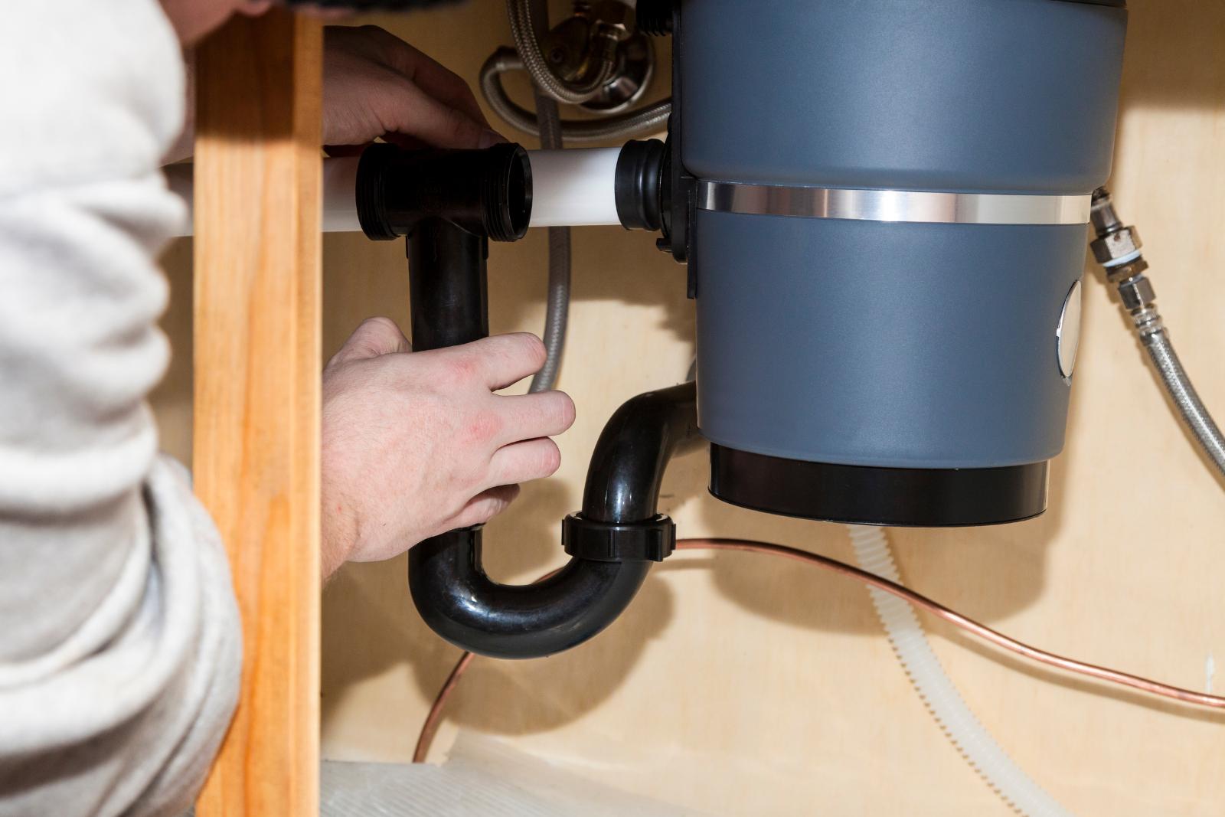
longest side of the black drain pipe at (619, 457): 26 centimetres
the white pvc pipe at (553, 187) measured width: 4 centimetres
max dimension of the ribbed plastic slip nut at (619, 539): 6 centimetres
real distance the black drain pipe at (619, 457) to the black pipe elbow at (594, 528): 4 centimetres
